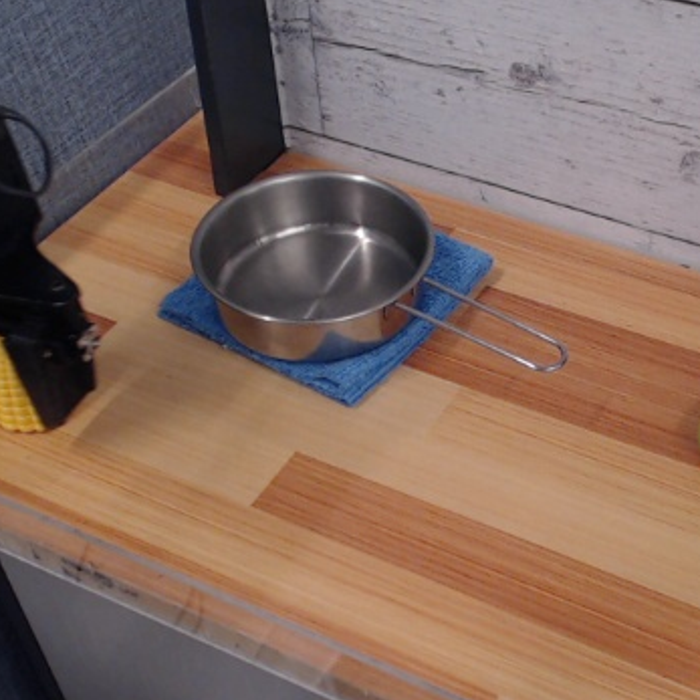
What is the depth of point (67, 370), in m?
0.450
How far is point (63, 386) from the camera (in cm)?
45.0
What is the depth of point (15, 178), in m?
0.423
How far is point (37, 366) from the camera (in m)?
0.423
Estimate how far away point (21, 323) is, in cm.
42.0
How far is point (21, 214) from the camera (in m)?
0.431
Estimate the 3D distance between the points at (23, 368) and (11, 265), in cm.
3.6
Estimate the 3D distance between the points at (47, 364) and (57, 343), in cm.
0.8
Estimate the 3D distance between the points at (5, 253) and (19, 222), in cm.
1.4
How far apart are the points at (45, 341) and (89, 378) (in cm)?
4.4
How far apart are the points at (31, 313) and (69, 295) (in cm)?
2.0
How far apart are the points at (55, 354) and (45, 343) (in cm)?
0.7
